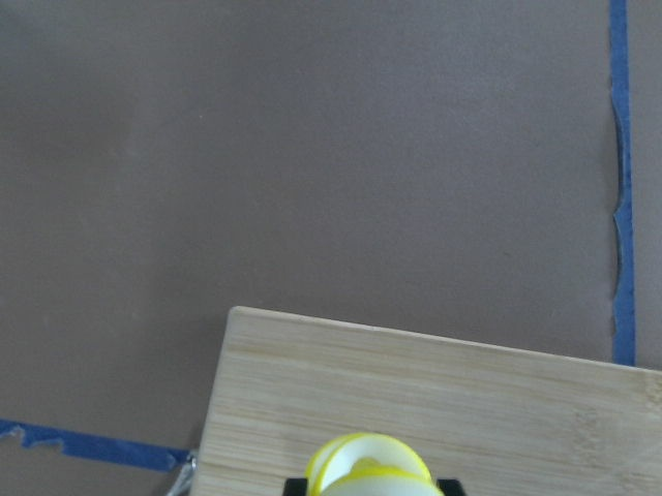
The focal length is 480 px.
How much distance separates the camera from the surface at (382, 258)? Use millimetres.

236 mm

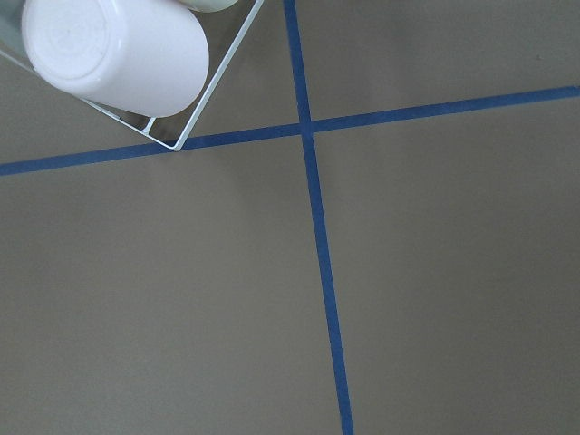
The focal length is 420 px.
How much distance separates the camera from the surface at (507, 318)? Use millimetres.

367 mm

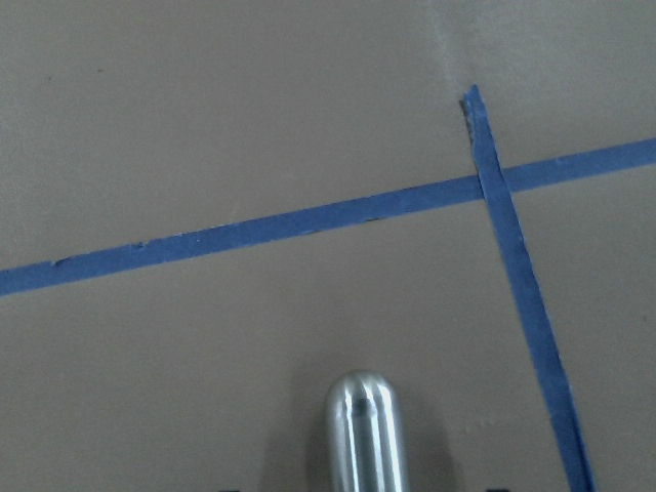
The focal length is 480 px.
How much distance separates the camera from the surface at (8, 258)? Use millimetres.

181 mm

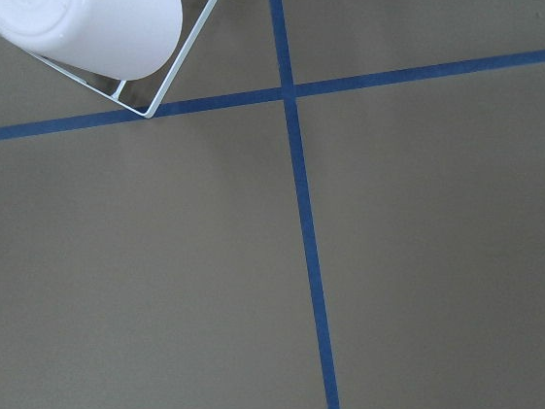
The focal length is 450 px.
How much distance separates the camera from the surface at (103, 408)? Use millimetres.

368 mm

